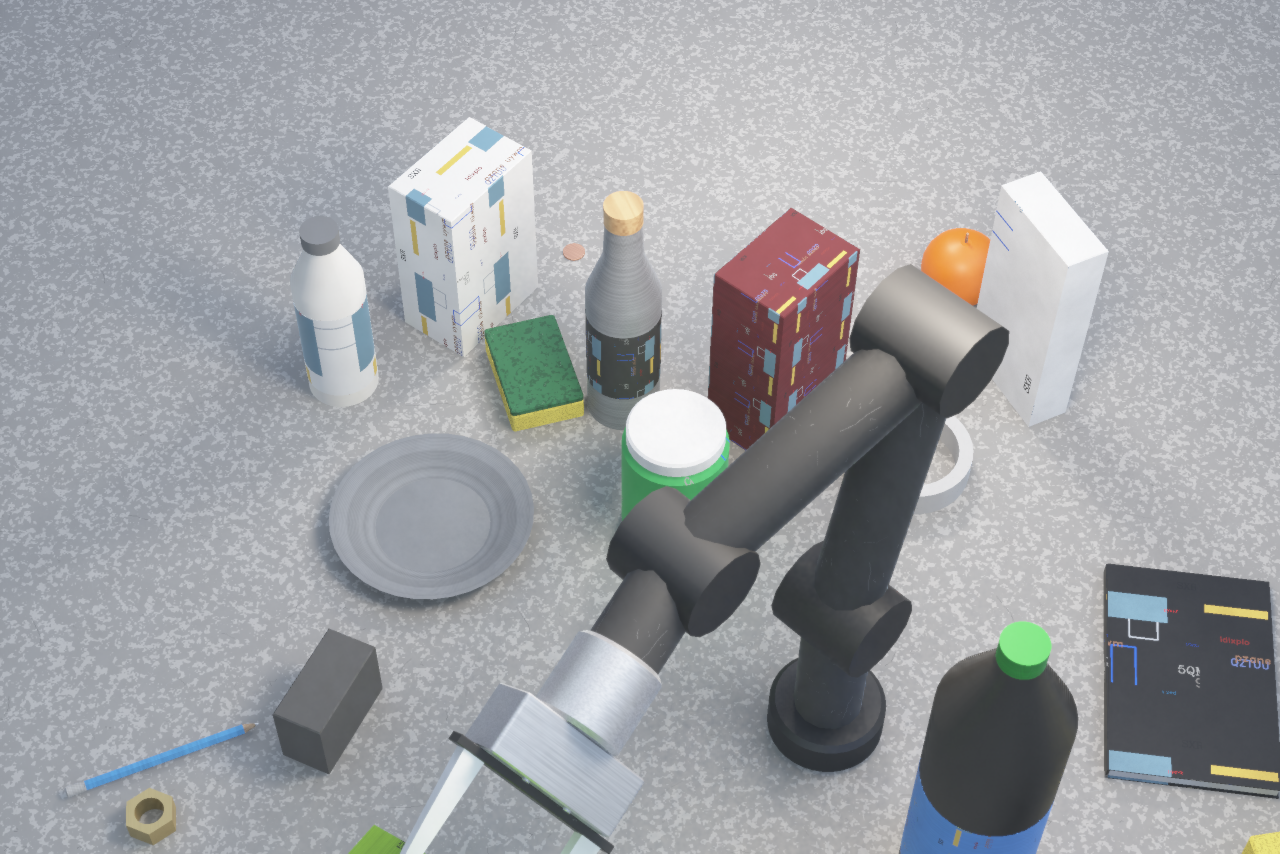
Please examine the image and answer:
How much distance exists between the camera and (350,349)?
164.6 cm

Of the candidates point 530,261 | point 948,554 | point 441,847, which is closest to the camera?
point 441,847

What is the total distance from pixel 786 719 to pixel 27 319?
750mm

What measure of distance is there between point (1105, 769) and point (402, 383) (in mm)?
646

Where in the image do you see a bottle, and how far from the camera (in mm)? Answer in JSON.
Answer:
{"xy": [333, 317], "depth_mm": 1611}

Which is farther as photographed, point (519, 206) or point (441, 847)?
point (519, 206)

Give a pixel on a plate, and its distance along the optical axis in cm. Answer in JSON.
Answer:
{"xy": [431, 516], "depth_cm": 162.4}

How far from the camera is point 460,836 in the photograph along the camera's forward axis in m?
1.456

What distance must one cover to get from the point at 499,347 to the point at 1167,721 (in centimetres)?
60.9

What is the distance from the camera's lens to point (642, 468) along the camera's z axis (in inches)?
60.26

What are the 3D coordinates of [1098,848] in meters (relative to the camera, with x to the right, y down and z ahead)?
(0.324, 0.298, 1.453)

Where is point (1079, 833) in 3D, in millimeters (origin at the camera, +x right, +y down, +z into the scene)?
(312, 289, 1460)

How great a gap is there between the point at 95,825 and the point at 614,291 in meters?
0.543

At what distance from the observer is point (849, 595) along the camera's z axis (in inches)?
53.12

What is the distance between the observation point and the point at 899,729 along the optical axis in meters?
1.512

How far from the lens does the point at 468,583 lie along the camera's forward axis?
1570 mm

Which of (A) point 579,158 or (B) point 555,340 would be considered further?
(A) point 579,158

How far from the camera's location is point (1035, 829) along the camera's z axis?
1.301 m

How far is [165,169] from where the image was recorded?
1.868 meters
